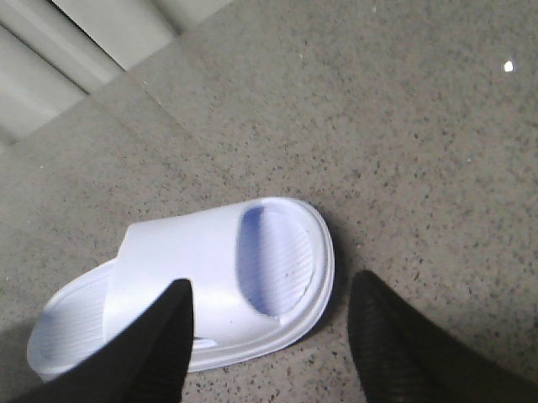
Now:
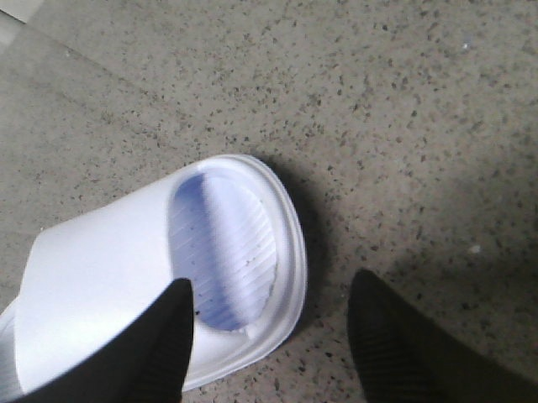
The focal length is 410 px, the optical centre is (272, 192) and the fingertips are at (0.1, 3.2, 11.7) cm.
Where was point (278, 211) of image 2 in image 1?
[320, 239]
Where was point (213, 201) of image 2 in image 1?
[266, 229]
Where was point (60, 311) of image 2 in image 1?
[145, 278]
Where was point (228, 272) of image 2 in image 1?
[268, 280]
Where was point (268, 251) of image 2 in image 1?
[306, 267]
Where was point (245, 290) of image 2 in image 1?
[280, 294]
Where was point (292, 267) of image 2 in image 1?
[323, 279]
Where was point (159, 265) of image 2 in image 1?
[226, 263]
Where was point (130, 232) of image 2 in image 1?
[207, 234]
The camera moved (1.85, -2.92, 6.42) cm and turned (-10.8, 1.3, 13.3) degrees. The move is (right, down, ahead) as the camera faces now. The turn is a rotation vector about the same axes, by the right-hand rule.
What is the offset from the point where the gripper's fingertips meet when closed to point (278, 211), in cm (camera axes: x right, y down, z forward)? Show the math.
Match in image 1: (320, 239)
Lens distortion: small
Corrected for the turn = (320, 239) rotated by (10.8, -1.3, -13.3) degrees = (311, 151)
Shift in y = 151 − 211 = -60 px
Pixels from centre = 151 − 192 = -41 px
Depth = (focal length × move down − pixels from centre × move ahead) ÷ shift = (410 × (-2.92) − (-41) × 6.42) ÷ (-60) = (-1197.2 − (-263.22)) ÷ (-60) = -933.98 ÷ (-60) = 15.6 cm
Right of the camera = (x − centre x) × depth ÷ focal length = (278 − 272) × 15.6 ÷ 410 = 0.2 cm
Down from the camera = (y − centre y) × depth ÷ focal length = (211 − 192) × 15.6 ÷ 410 = 0.7 cm
Offset = (right, down, depth) − fingertips = (0.2, 0.7, 15.6) − (0.1, 3.2, 11.7) = (0.1, -2.5, 3.9) cm
Is that point where the fingertips would close? no
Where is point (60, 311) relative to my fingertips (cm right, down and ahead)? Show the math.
Match in image 1: (145, 278)
Lens distortion: small
Corrected for the turn = (145, 278) rotated by (10.8, -1.3, -13.3) degrees = (152, 228)
Shift in x = 152 − 60 = 92 px
Pixels from centre = 152 − 272 = -120 px
Depth = (focal length × move right − pixels from centre × move ahead) ÷ shift = (410 × 1.85 − (-120) × 6.42) ÷ 92 = (758.5 − (-770.4)) ÷ 92 = 1528.9 ÷ 92 = 16.6 cm
Right of the camera ≈ -8.4 cm
Down from the camera ≈ 4.8 cm
Offset = (right, down, depth) − fingertips = (-8.4, 4.8, 16.6) − (0.1, 3.2, 11.7) = (-8.5, 1.6, 4.9) cm
Is that point where the fingertips would close? no
